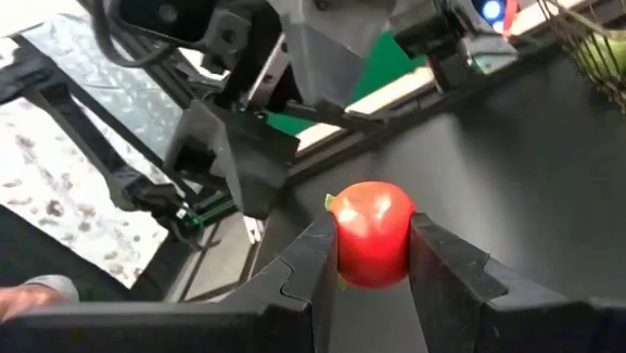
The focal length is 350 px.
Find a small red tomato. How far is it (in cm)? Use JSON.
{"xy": [372, 207], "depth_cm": 9.8}
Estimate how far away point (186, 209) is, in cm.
71.2
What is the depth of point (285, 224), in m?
0.54
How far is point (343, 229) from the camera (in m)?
0.10
